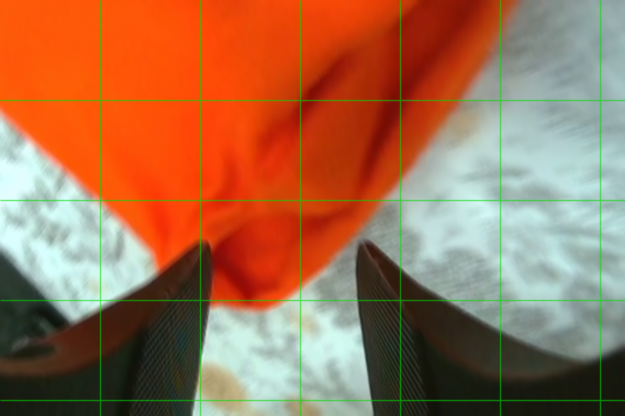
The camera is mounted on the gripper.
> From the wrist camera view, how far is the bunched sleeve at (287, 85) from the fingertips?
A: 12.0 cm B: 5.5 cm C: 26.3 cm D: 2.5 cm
B: 5.5 cm
